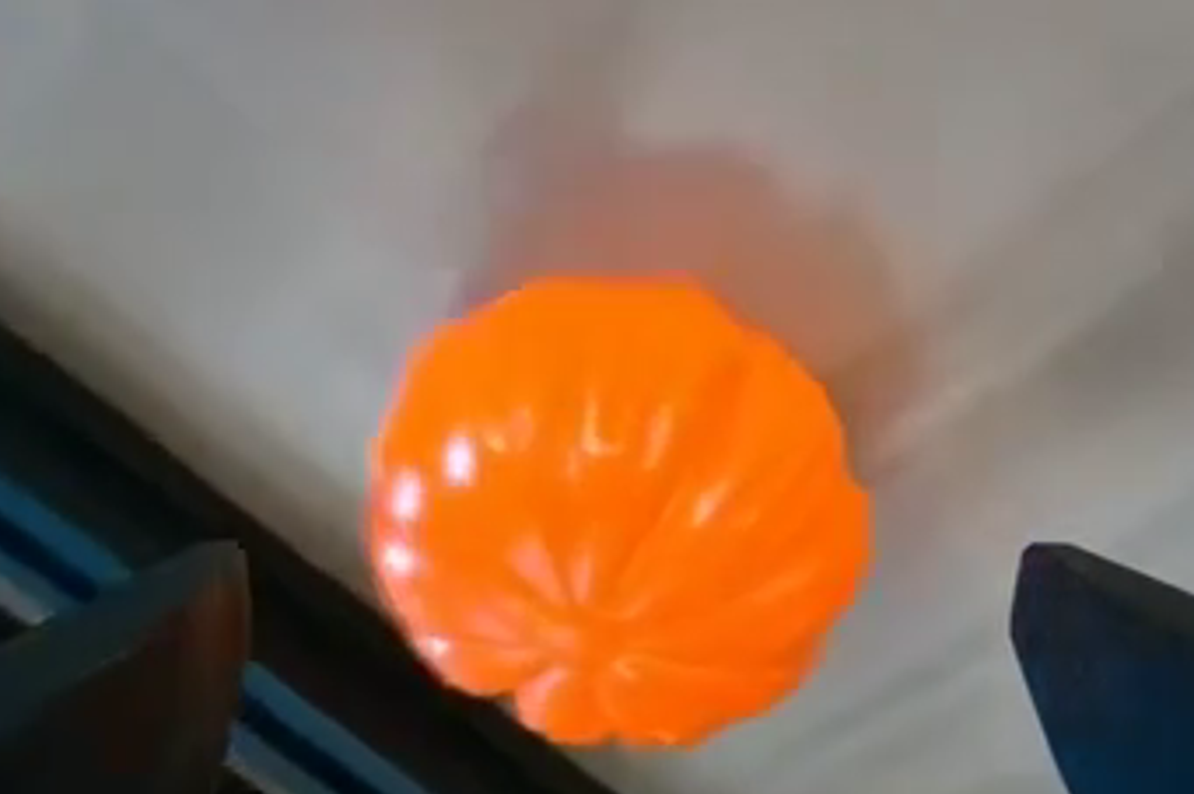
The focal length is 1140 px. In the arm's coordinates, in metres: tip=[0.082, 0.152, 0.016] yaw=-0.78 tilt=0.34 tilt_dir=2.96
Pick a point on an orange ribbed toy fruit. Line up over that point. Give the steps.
Orange ribbed toy fruit: pixel (618, 554)
Going straight down, the gripper lands at: (660, 603)
Gap right in the picture ~ -0.003 m
Gap up in the picture ~ 0.010 m
Picture right, in the arm's axes = (cos(yaw), sin(yaw)) = (cos(-0.78), sin(-0.78)) = (0.711, -0.703)
Picture up, in the arm's axes = (-sin(yaw), cos(yaw)) = (0.703, 0.711)
Move = gap right * picture right + gap up * picture up = -0.003 * (0.711, -0.703) + 0.010 * (0.703, 0.711) = (0.005, 0.009) m
New position = tip + move = (0.082, 0.152) + (0.005, 0.009) = (0.087, 0.161) m
Length of the move = sqrt(0.005**2 + 0.009**2) = 0.010 m
Lined up to begin with (within 0.02 m)? 0.010 < 0.02, so yes
